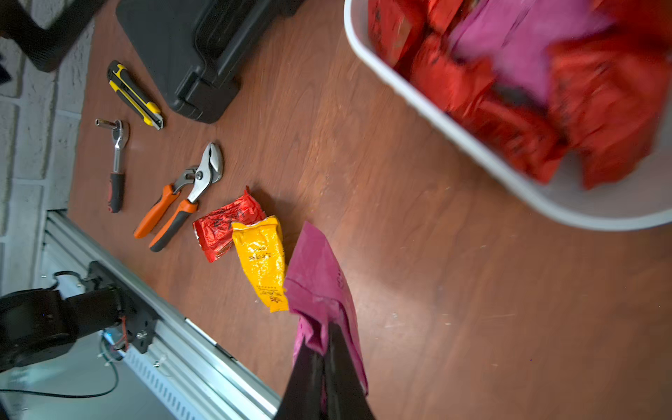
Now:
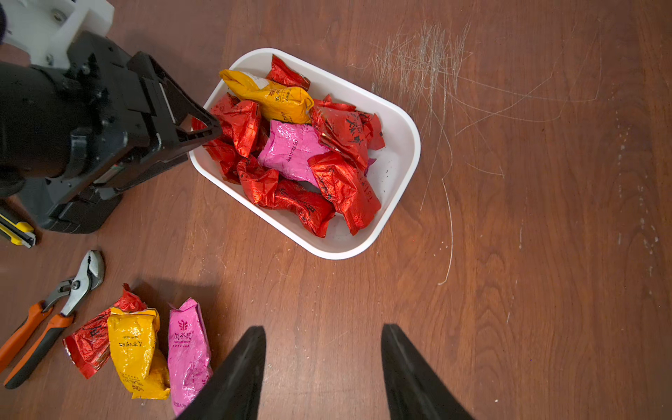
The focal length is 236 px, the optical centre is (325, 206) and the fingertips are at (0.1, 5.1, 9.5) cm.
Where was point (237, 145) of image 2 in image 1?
[434, 5]
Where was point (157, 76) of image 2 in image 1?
out of view
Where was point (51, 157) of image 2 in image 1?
out of view
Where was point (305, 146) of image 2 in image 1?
[543, 20]
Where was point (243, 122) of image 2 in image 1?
out of view
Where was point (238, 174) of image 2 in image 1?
[428, 58]
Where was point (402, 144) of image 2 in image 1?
out of view
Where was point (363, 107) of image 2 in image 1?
out of view
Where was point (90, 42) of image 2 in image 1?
out of view
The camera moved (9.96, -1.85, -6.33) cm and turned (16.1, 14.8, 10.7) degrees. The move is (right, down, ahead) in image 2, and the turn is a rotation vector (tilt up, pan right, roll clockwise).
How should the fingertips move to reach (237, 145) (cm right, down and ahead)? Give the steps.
Same point in image 1: (434, 5)
Lens distortion: small
With the camera's turn undone = (434, 5) rotated by (-16.1, -14.8, -10.7) degrees = (330, 99)
Disparity in x = 330 - 237 = 93 px
Pixels from centre = 330 - 325 = 5 px
Depth = (focal length * move right - pixels from centre * move ahead) / disparity = (236 * 9.96 - 5 * (-6.33)) / 93 = (2350.56 - (-31.65)) / 93 = 2382.21 / 93 = 25.6 cm
Right of the camera ~ -9.5 cm
Down from the camera ~ -6.2 cm
Offset = (right, down, depth) - fingertips = (-9.5, -6.2, 25.6) - (0.1, 5.1, 9.5) = (-9.6, -11.3, 16.1) cm
Between the fingers? no
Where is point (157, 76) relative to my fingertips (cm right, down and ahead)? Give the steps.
Same point in image 1: out of view, so can't triangulate
Depth by eye ~ 17.2 cm
Right of the camera ~ -12.3 cm
Down from the camera ~ -8.9 cm
Offset = (right, down, depth) - fingertips = (-12.3, -8.9, 17.2) - (0.1, 5.1, 9.5) = (-12.4, -14.0, 7.7) cm
Between the fingers? no
